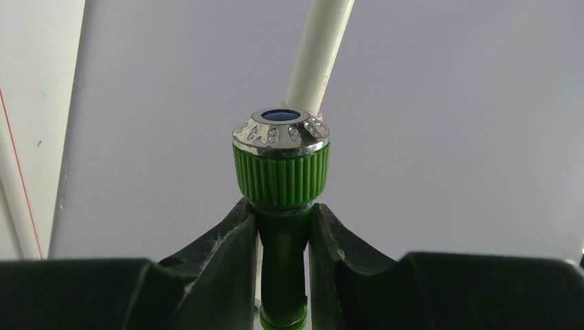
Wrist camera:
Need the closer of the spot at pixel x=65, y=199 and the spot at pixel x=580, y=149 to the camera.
The spot at pixel x=65, y=199.
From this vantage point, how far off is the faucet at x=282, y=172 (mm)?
101 mm.
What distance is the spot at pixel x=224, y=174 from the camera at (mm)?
638 mm.
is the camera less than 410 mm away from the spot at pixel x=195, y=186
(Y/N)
N.
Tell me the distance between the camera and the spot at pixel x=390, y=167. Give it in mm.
657 mm.
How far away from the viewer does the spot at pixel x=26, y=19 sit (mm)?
422 mm.
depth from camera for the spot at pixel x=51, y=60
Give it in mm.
489 mm.
